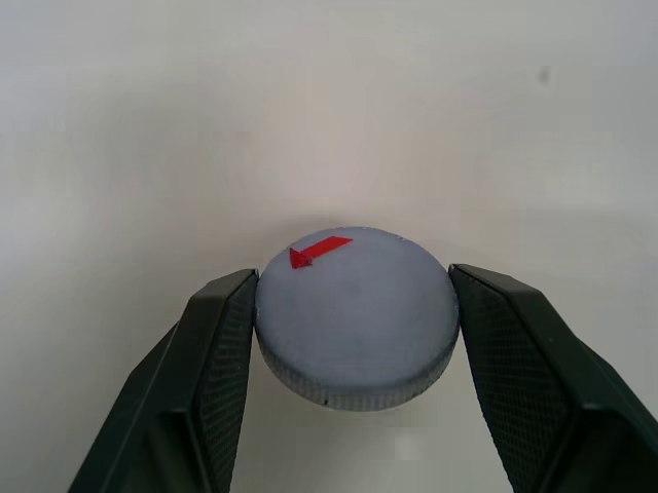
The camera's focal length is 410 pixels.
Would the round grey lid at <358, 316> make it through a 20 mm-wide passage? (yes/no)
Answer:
No
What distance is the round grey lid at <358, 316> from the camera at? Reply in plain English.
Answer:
Along the camera's viewing axis, the round grey lid at <358, 316> is 8.6 cm out.
